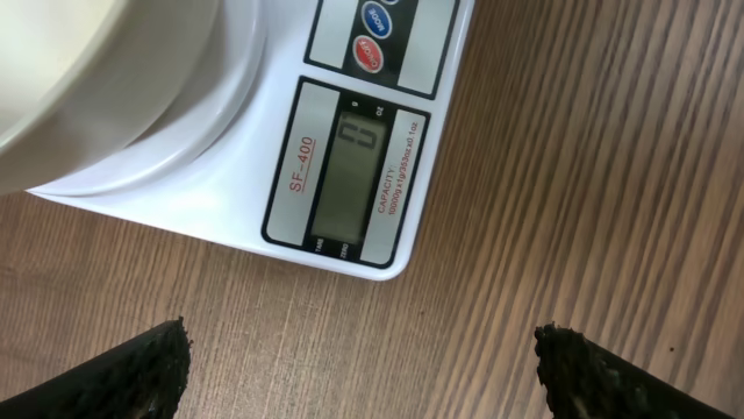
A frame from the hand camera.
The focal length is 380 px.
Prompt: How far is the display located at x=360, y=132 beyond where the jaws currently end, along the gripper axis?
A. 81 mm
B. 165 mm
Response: A

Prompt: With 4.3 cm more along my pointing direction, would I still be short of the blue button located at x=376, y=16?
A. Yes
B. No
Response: A

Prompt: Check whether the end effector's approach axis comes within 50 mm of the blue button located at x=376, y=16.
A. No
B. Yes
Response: A

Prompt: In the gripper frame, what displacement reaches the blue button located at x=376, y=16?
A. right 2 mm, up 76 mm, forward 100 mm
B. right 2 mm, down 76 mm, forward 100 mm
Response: A

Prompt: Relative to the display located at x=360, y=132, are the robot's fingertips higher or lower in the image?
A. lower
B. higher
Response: A

